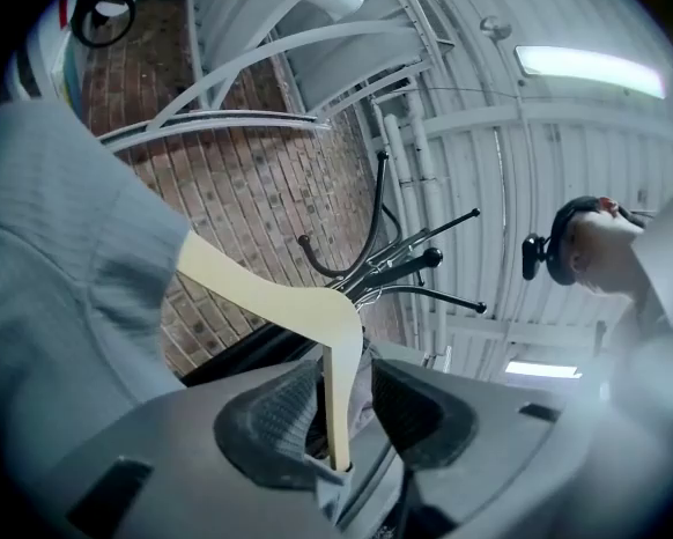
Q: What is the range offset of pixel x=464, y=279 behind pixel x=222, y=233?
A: 1.04 m more distance.
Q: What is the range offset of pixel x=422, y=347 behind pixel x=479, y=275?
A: 0.40 m more distance.
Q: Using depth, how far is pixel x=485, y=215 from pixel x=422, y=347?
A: 1.61 m
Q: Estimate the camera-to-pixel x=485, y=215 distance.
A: About 1.22 m from the camera.
